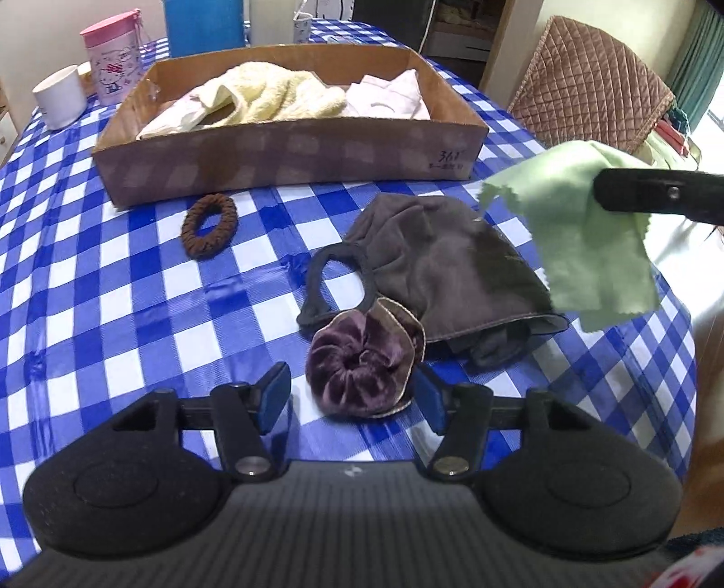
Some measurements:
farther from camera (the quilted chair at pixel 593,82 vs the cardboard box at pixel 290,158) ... The quilted chair.
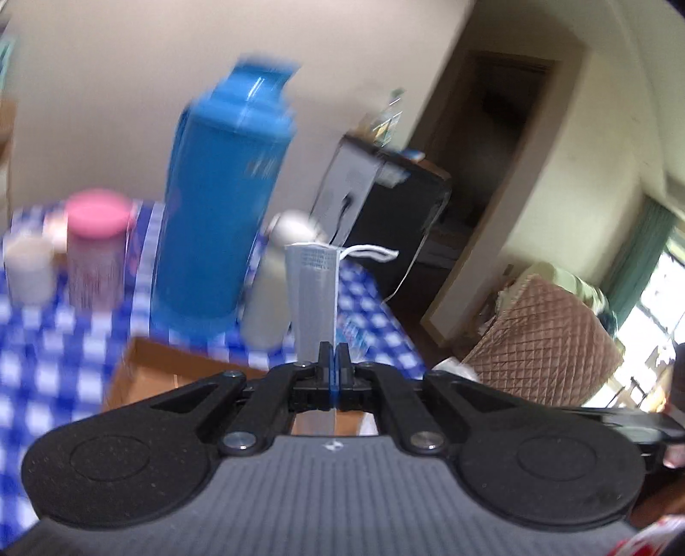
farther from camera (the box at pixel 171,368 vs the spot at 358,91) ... The spot at 358,91.
